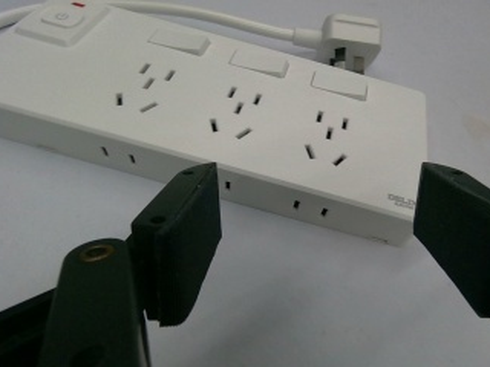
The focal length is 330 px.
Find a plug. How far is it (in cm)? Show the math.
Pixel: (345, 42)
Endpoints: (294, 34), (380, 48)
Size in pixels = √((380 - 294)² + (48 - 34)²) = 87 px
Physical size ≈ 5.3 cm
Depth = focal length · physical size / size in pixels = 330 · 5.3 / 87 = 20.1 cm
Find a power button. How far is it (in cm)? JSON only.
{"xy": [63, 17], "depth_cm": 16.7}
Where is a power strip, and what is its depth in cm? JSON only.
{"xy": [140, 95], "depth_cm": 15.0}
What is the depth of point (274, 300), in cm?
13.3
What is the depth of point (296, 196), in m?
0.141
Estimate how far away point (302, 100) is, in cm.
16.5
